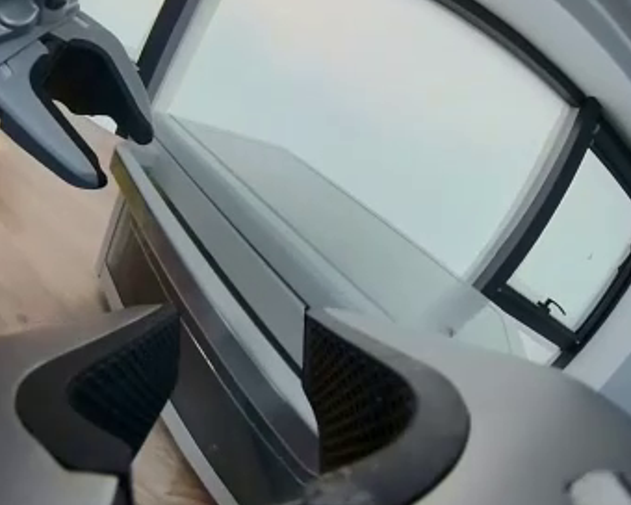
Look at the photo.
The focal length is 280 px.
Query: Need depth of pixel (461, 90) from the camera. (in centimeters) Reply in plain English.
Result: From the viewpoint of this photo, pixel (461, 90) is 98.9 cm away.
Query: Which is closest to the camera between pixel (362, 30) and pixel (51, 153)? Reply in plain English.
Result: In this photo, of pixel (362, 30) and pixel (51, 153), the one closer to the camera is pixel (51, 153).
Query: Tell me how far it is between pixel (461, 90) and pixel (333, 145). (in centimeters) Reply in plain English.
Result: The 3D distance between pixel (461, 90) and pixel (333, 145) comes to 57.4 cm.
Query: I need the actual distance from pixel (51, 153) to pixel (182, 58), not the on-screen one. (in centimeters) Reply in plain English.
Result: The distance separating pixel (51, 153) and pixel (182, 58) is roughly 109.5 cm.
